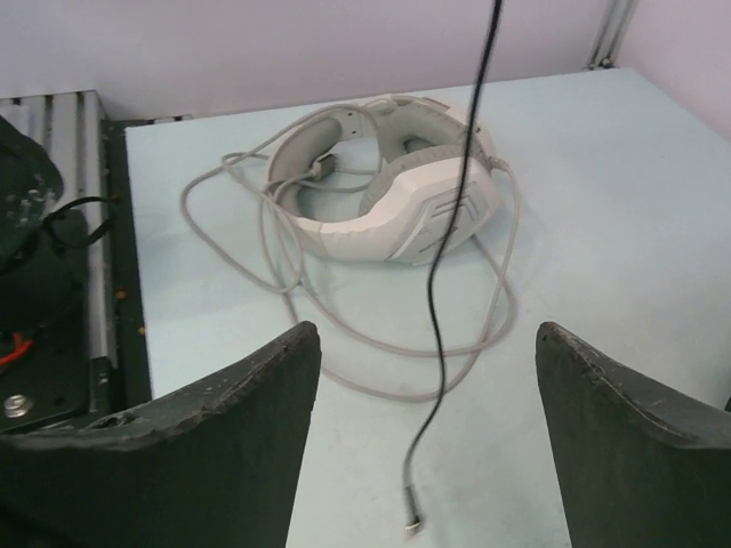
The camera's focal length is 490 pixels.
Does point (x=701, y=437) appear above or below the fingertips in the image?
below
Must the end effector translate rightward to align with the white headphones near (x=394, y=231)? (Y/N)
N
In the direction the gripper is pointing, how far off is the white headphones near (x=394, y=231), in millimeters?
around 185 millimeters
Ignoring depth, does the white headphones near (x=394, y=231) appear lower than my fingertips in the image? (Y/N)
N
